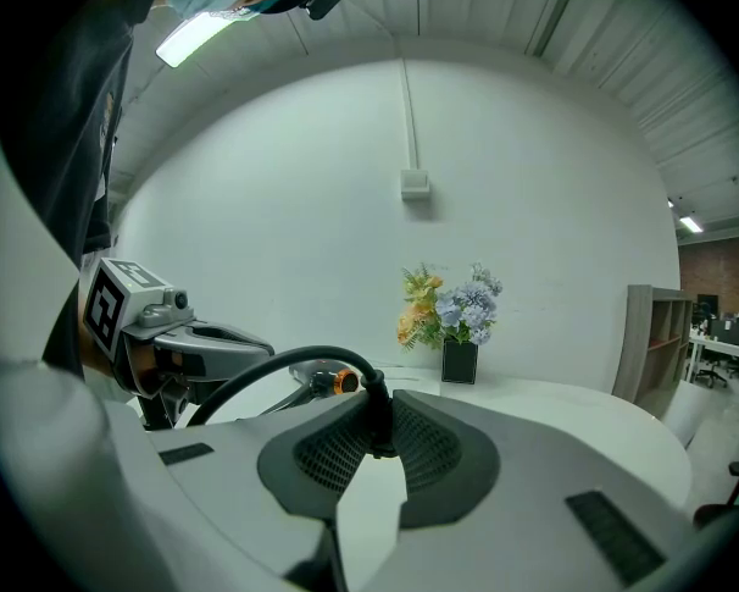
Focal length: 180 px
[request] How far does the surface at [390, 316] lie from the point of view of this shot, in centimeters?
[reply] 59.2
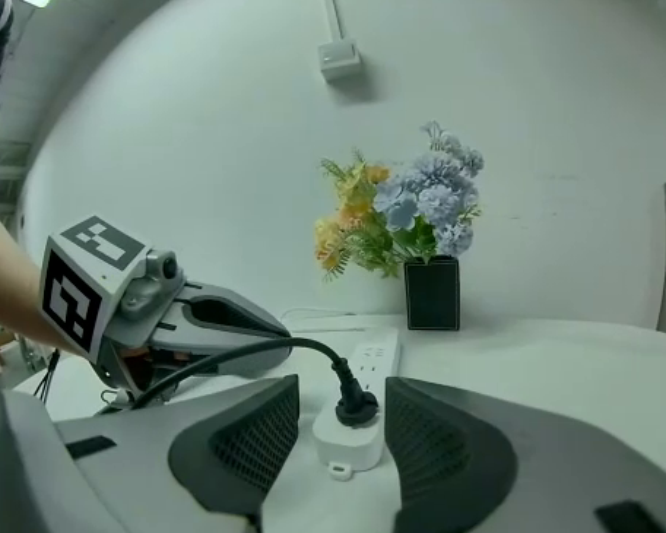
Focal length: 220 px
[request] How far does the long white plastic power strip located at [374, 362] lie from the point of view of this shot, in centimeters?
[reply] 24.1
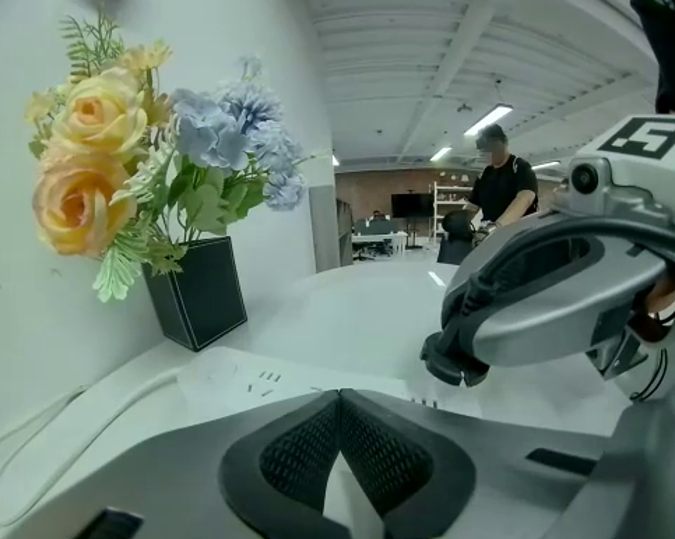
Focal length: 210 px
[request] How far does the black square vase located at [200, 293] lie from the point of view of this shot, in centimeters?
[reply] 21.8
